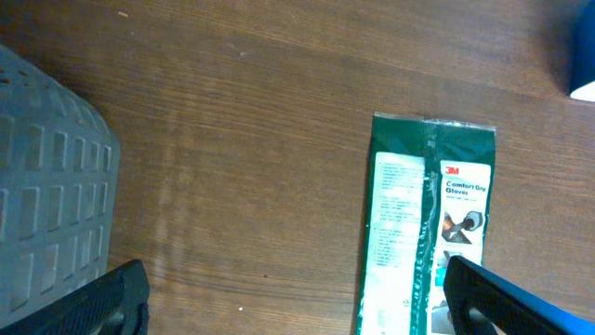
If the frame stays fixed, which way must the picture move to put the grey perforated bin at x=59, y=140 in the centre, left or right?
right
Is 'go left' good advice for getting the gripper to the packet at x=432, y=154, judging by the camera view?
no
If this photo were rotated 90 degrees counterclockwise, would the packet at x=432, y=154 end up nearer the bottom or top?
top
